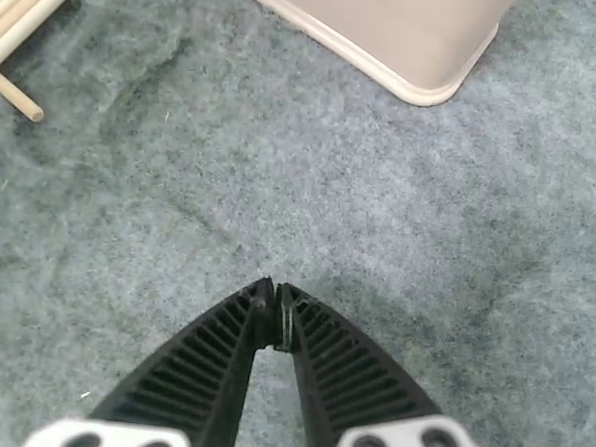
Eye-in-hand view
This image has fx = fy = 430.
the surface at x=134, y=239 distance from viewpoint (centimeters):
15.8
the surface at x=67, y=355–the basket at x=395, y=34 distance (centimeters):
16.3
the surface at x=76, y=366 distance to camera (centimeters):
14.3
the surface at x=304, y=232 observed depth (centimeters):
16.6
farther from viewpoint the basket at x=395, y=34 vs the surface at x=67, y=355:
basket at x=395, y=34
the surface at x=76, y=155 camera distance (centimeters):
16.4
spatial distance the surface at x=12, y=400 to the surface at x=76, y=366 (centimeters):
2.1
